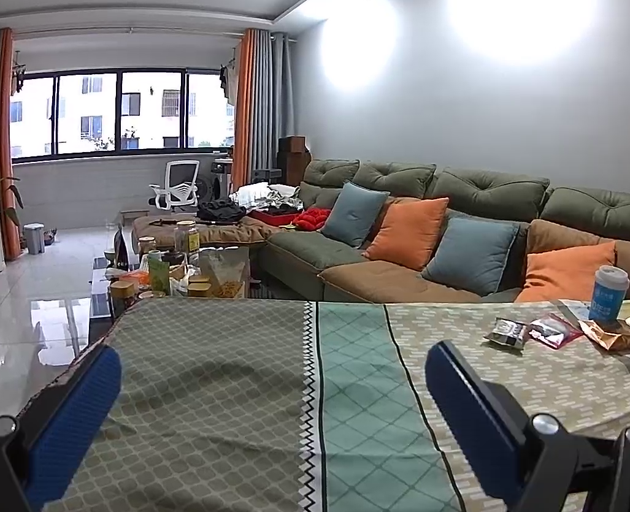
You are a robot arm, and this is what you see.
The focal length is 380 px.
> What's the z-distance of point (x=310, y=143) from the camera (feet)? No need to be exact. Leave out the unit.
12
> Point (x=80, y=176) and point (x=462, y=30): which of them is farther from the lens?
point (x=80, y=176)
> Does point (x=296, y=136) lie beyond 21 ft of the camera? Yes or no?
no
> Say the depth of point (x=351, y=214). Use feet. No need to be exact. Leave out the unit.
7
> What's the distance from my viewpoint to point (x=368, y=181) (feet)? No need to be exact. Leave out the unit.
8
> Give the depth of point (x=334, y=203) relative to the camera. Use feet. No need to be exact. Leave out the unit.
8
